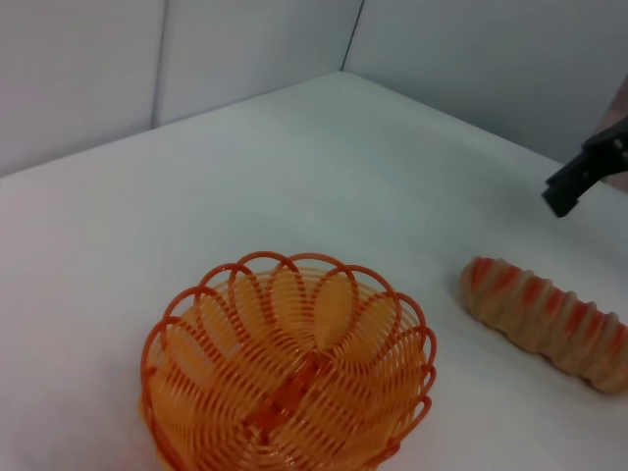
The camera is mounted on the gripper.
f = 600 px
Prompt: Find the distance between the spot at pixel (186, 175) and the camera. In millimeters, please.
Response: 510 mm

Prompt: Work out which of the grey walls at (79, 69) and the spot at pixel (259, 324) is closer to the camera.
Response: the spot at pixel (259, 324)

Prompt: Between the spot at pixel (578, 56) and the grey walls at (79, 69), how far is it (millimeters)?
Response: 592 mm

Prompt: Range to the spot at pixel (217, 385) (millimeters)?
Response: 317 mm

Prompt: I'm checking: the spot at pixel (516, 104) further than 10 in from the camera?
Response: yep

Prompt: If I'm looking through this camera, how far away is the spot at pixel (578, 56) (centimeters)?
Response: 74.5 cm

